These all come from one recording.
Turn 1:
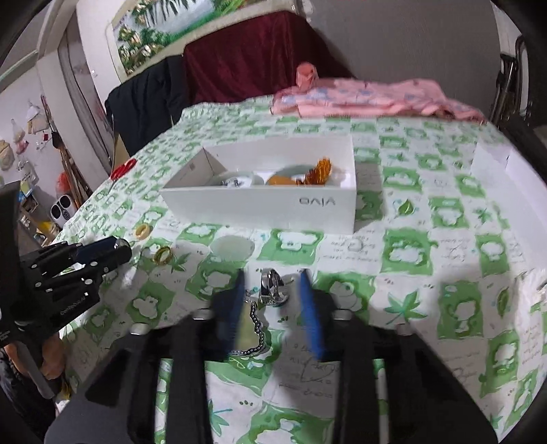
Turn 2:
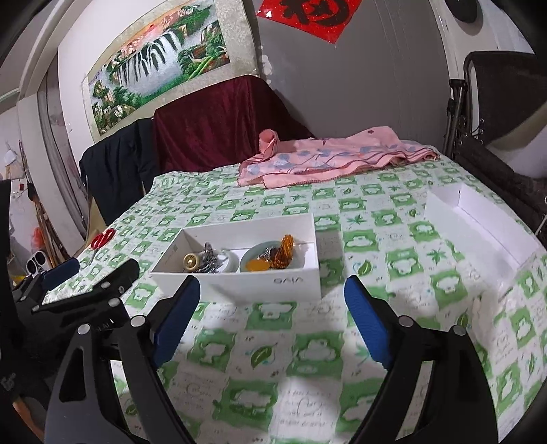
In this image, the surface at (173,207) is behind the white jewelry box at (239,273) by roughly 303 mm.
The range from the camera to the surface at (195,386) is 131 mm.
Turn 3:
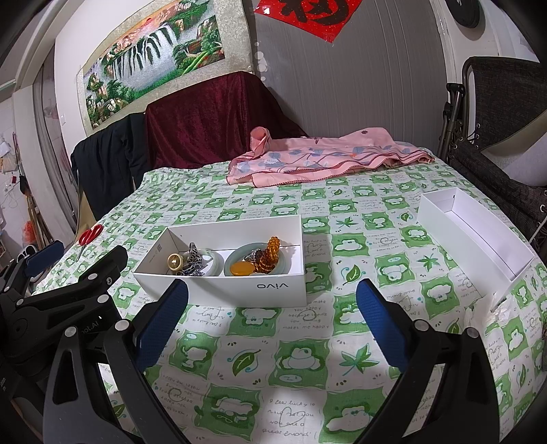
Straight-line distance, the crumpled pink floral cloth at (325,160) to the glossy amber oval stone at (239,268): 336 mm.
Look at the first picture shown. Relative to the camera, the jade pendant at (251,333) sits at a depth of 120 mm.
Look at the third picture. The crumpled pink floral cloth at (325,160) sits 453 mm from the camera.
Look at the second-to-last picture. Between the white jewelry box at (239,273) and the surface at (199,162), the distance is 607 mm.
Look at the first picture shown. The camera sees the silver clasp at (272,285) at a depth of 125 mm.
